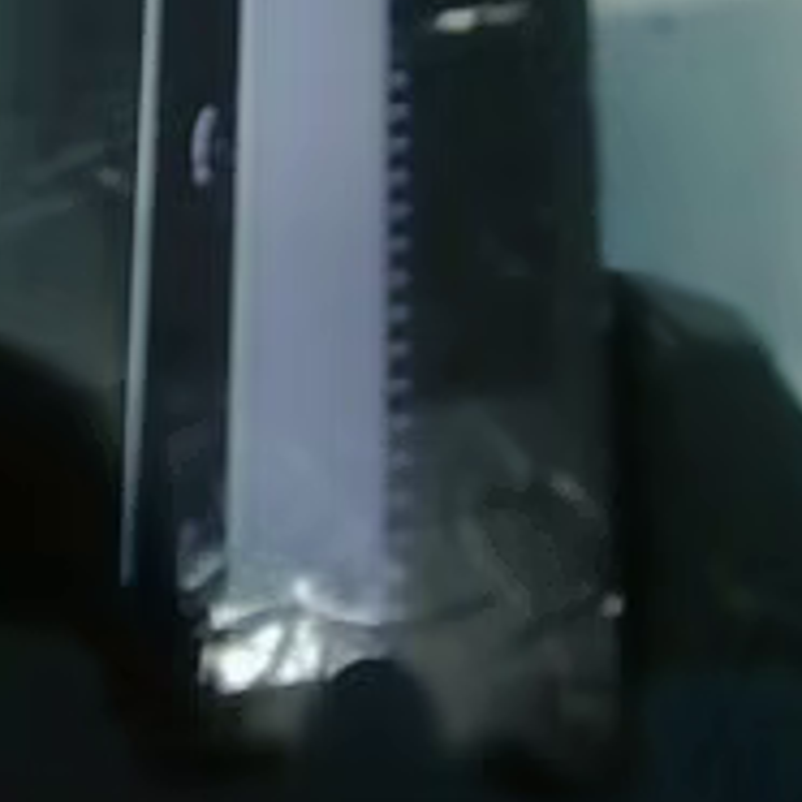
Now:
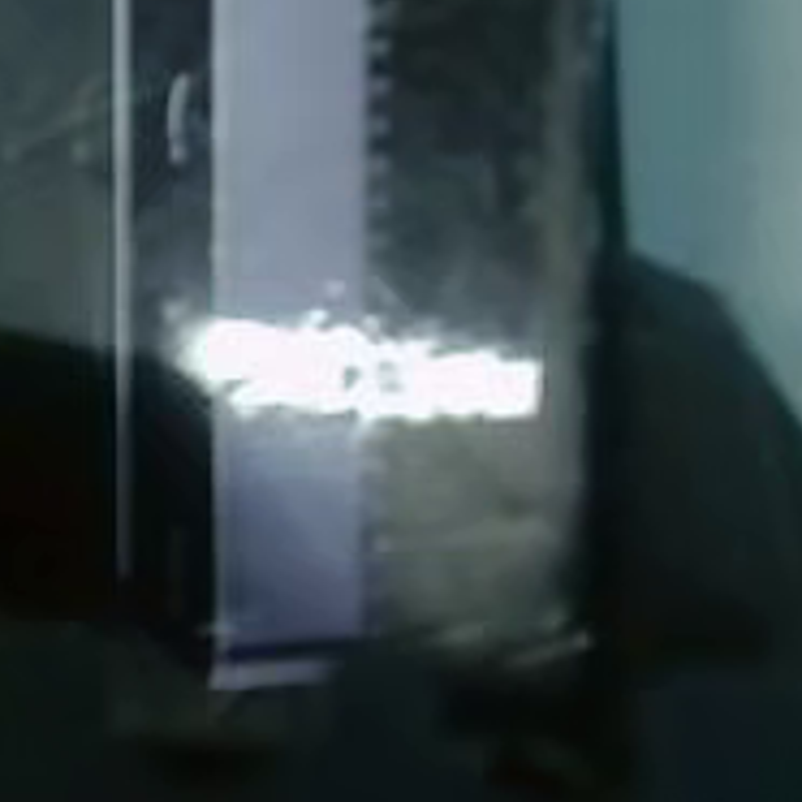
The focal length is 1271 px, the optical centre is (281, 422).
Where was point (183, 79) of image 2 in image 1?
moved
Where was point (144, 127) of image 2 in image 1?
moved
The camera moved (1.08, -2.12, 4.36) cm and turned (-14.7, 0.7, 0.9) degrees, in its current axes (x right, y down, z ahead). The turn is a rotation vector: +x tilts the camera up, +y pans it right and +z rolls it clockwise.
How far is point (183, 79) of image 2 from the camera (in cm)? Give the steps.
Same point in image 1: it moved, so can't triangulate
Depth by eye ≈ 9.7 cm
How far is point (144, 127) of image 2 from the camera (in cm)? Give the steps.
Same point in image 1: it moved, so can't triangulate
Depth by eye ≈ 9.8 cm
